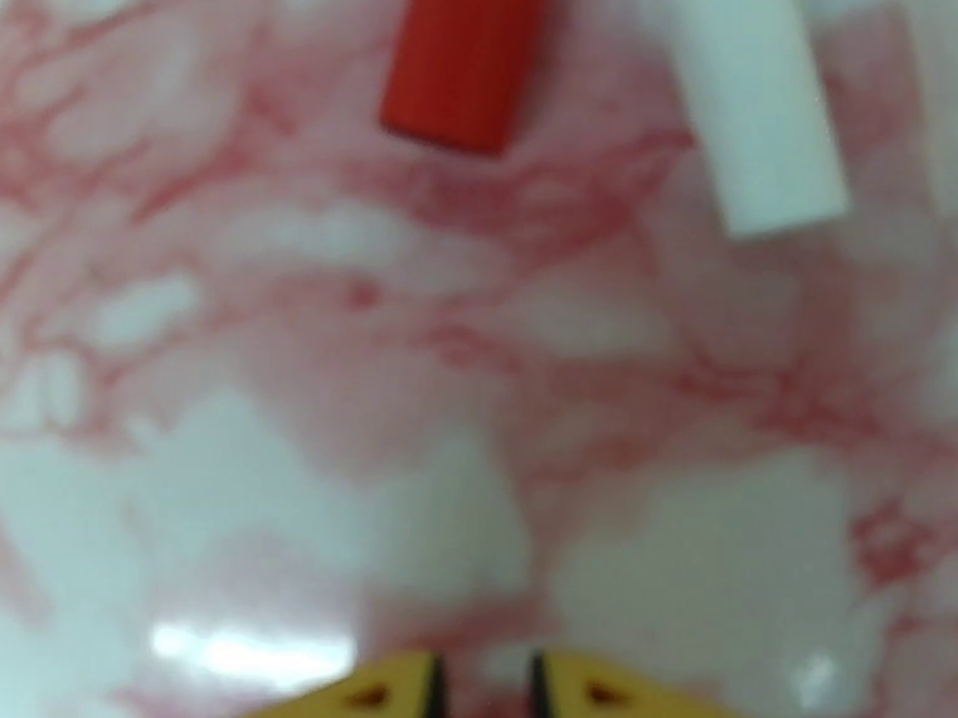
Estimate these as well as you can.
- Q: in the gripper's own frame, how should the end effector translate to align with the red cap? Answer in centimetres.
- left by 0.5 cm / up by 6.6 cm
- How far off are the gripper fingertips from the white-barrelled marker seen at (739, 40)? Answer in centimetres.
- about 7.9 cm
